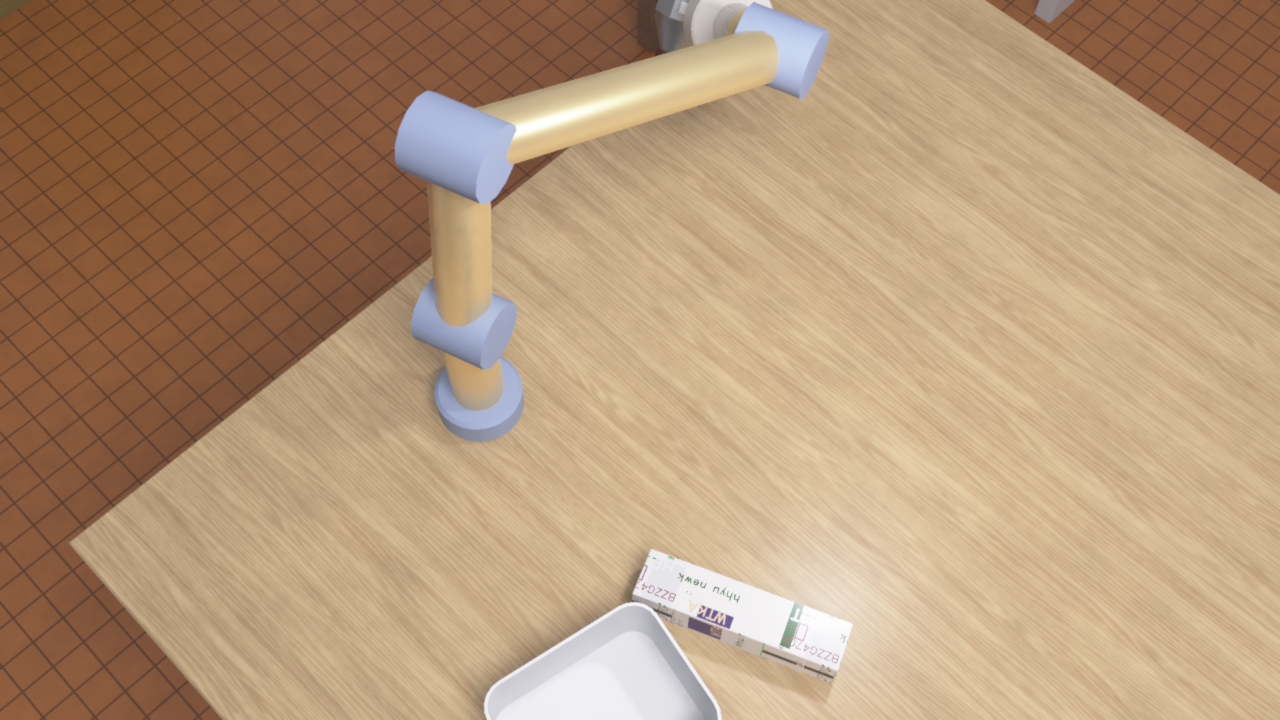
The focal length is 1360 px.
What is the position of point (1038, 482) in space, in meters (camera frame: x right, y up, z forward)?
(0.381, -0.117, 1.298)

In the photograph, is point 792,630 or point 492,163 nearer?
point 492,163

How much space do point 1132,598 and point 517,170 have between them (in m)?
1.572

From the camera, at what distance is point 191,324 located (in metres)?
2.372

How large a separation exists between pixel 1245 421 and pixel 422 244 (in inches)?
59.89

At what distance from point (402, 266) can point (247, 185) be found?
34.9 cm

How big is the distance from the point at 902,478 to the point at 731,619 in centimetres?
23.3

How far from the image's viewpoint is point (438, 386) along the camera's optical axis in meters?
1.302

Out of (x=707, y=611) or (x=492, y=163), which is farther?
(x=707, y=611)

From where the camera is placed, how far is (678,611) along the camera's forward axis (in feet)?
3.913

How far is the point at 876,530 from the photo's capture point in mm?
1272

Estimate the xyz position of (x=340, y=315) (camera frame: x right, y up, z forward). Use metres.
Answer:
(-0.525, 0.078, 2.383)

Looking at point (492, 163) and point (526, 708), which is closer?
point (492, 163)

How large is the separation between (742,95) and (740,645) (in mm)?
636

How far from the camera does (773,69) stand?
1168mm

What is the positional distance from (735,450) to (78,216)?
165.4 centimetres

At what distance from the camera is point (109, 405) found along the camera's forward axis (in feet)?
7.524

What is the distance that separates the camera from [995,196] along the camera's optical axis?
146.0 cm

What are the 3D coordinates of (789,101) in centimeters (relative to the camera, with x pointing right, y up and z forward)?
(16.7, 28.9, 152.0)

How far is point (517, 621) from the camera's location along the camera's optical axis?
48.27 inches

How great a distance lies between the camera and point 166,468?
129.6cm
